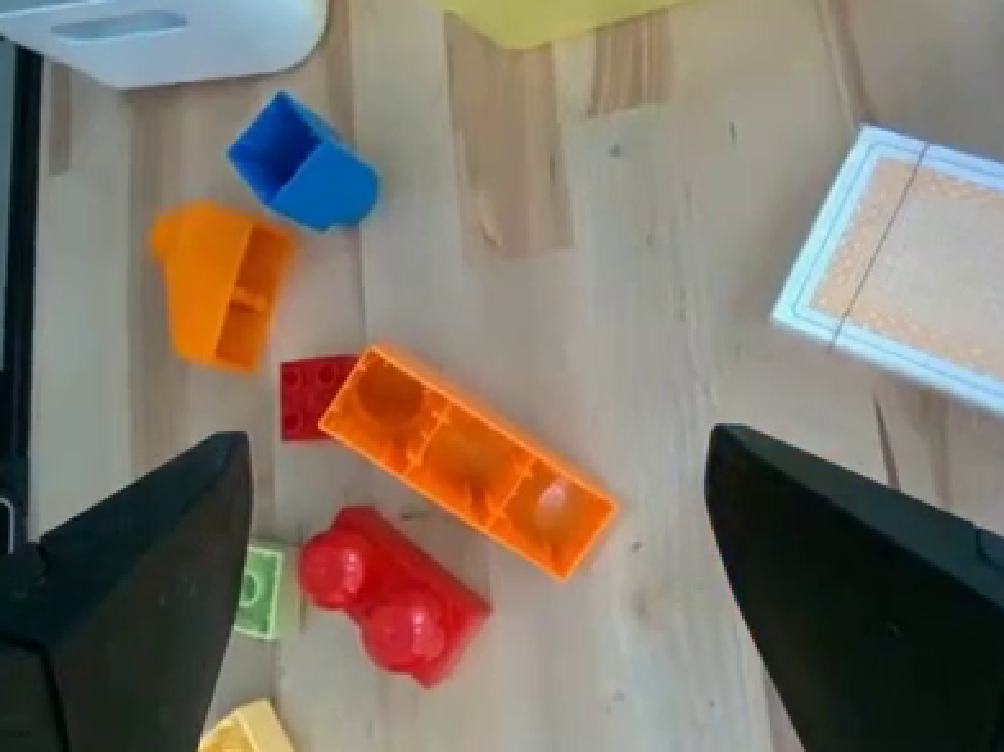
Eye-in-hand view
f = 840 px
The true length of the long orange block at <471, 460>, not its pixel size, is 10 centimetres.
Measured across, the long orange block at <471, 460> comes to 4 centimetres.
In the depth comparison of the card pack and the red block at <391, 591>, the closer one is the card pack.
